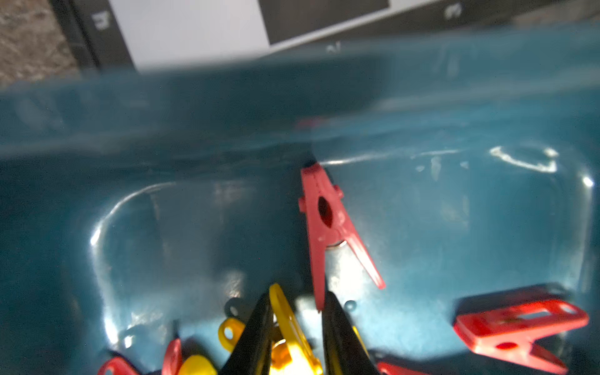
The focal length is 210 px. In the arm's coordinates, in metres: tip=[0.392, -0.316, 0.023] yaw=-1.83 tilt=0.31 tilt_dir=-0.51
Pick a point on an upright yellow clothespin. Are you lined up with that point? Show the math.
Upright yellow clothespin: at (285, 318)
Spot straight below the gripper: (294, 301)
Error right in the image: about -0.005 m
Error up in the image: about 0.000 m
Image right, in the arm's axes = (cos(yaw), sin(yaw)) = (cos(-1.83), sin(-1.83)) = (-0.256, -0.967)
Image up, in the arm's axes = (-sin(yaw), cos(yaw)) = (0.967, -0.256)
Move = error right * image right + error up * image up = -0.005 * (-0.256, -0.967) + 0.000 * (0.967, -0.256) = (0.001, 0.005) m
Goal = tip + move = (0.392, -0.316) + (0.001, 0.005) = (0.393, -0.311) m
Distance to move = sqrt(0.001^2 + 0.005^2) = 0.005 m
Lined up (within 0.02 m)? 0.005 < 0.02, so yes
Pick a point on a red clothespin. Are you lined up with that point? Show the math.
Red clothespin: at (325, 221)
Spot straight below the gripper: (294, 301)
Error right in the image: about 0.010 m
Error up in the image: about 0.039 m
Image right, in the arm's axes = (cos(yaw), sin(yaw)) = (cos(-1.83), sin(-1.83)) = (-0.256, -0.967)
Image up, in the arm's axes = (-sin(yaw), cos(yaw)) = (0.967, -0.256)
Move = error right * image right + error up * image up = 0.010 * (-0.256, -0.967) + 0.039 * (0.967, -0.256) = (0.035, -0.020) m
Goal = tip + move = (0.392, -0.316) + (0.035, -0.020) = (0.427, -0.336) m
Distance to move = sqrt(0.035^2 + (-0.020)^2) = 0.040 m
Lined up (within 0.02 m)? 0.040 >= 0.02, so no
